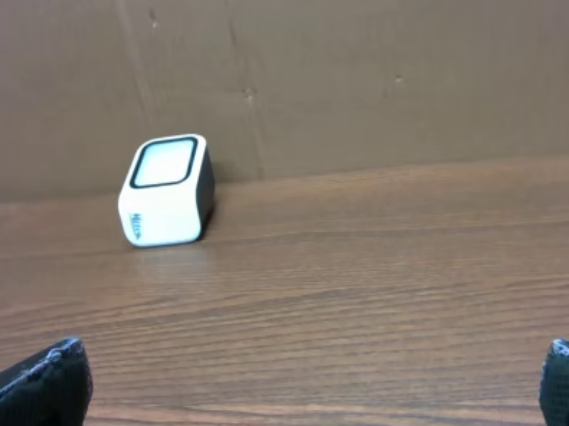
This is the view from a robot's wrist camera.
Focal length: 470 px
distant one of point (115, 137), point (545, 406): Point (115, 137)
nearer to lens (point (285, 359) / point (134, 144)): Point (285, 359)
deeper object, point (283, 33) vs point (434, 361): Point (283, 33)
Euclidean point (115, 137)–point (391, 390): 53.5 cm
sensor-to-point (391, 390) distance: 30.8 cm
